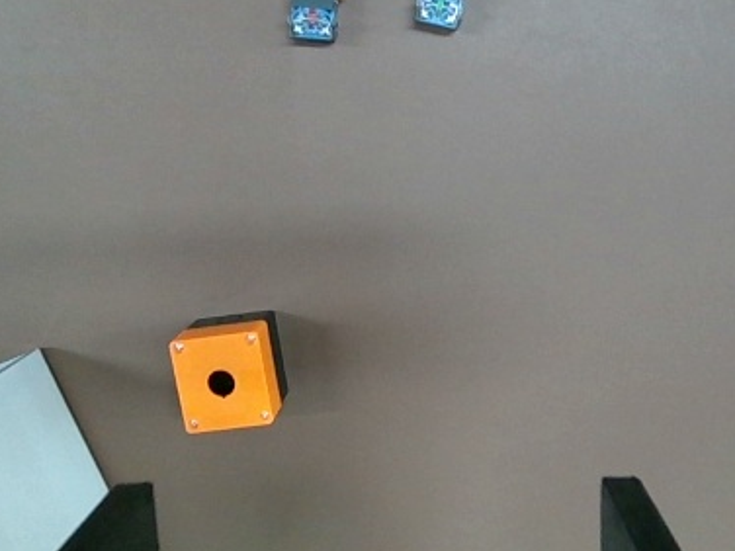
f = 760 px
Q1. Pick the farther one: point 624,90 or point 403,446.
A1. point 403,446

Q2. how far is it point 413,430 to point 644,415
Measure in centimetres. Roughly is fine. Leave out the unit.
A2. 20

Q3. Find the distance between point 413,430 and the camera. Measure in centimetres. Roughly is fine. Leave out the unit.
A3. 68

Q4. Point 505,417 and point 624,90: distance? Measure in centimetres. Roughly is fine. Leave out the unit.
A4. 30

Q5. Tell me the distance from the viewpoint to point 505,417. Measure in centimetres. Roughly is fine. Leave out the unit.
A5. 67

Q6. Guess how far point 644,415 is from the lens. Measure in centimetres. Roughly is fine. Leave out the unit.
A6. 66

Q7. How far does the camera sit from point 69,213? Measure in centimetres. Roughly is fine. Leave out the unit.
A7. 66

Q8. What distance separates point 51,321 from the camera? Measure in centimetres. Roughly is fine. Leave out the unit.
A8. 69

